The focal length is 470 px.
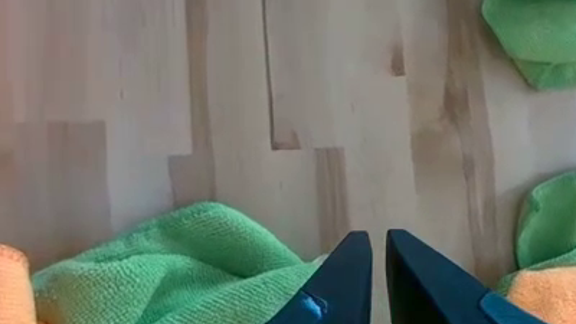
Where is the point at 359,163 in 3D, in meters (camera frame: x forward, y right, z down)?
(0.281, 0.044, 0.001)

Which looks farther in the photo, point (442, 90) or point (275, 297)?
point (442, 90)

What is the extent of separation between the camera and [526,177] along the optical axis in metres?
0.299

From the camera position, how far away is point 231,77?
0.275 m

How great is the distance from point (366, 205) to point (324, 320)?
0.220 meters

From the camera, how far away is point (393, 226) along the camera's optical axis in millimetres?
281

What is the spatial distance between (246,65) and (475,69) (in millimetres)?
150

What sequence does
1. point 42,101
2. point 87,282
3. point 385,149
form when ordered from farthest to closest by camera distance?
point 385,149 → point 42,101 → point 87,282

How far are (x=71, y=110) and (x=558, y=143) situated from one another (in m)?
0.304

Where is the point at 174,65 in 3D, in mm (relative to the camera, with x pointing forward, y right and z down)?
(270, -62, -53)

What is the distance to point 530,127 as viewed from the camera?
0.994ft

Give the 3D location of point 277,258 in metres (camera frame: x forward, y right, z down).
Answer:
(0.253, -0.005, 0.052)

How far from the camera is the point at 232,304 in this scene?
222 mm

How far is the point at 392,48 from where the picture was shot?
0.959ft

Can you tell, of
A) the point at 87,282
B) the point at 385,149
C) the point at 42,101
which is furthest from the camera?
the point at 385,149

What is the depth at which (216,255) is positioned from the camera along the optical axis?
25.2 cm

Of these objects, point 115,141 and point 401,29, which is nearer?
point 115,141

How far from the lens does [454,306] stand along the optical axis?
67 millimetres

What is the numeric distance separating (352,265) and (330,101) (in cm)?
20.7

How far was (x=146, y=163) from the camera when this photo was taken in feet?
0.862

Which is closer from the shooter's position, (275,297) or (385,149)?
(275,297)

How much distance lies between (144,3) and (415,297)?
244 mm

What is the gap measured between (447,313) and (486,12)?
0.267 metres
